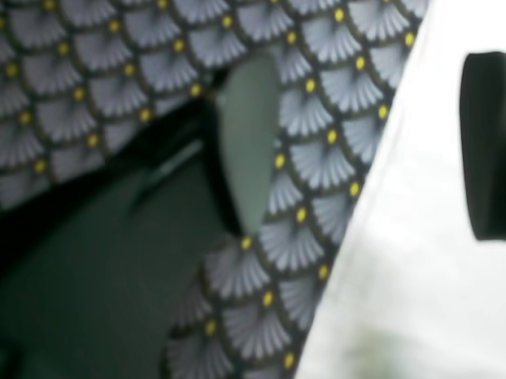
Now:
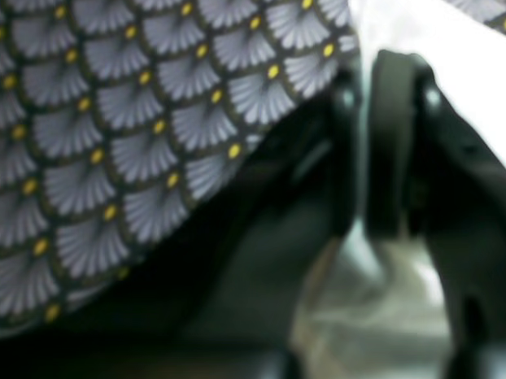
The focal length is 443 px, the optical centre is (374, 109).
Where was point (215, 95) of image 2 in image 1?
[289, 36]
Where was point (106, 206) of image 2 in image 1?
hidden
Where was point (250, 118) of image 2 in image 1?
[320, 55]
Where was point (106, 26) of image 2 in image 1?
out of view
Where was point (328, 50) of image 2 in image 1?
out of view
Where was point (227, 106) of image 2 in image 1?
[300, 46]
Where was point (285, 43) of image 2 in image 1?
out of view
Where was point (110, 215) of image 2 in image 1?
hidden
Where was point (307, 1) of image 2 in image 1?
out of view
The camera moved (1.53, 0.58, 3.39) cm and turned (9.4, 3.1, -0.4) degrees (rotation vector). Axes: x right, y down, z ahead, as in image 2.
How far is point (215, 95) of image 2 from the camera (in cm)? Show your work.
Same point in image 1: (289, 36)
Lens distortion: small
With the camera's turn undone = (289, 36) rotated by (-9.4, -3.1, 0.4) degrees = (265, 108)
Parallax in x = 265 - 215 = 50 px
Pixels from centre = 265 - 374 = -109 px
Depth = (focal length * move right - pixels from centre * move ahead) / parallax = (443 * 1.53 - (-109) * 3.39) / 50 = (677.79 - (-369.51)) / 50 = 1047.3 / 50 = 20.9 cm
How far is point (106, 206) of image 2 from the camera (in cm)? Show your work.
Same point in image 1: hidden, so can't triangulate
Depth ≈ 18.7 cm
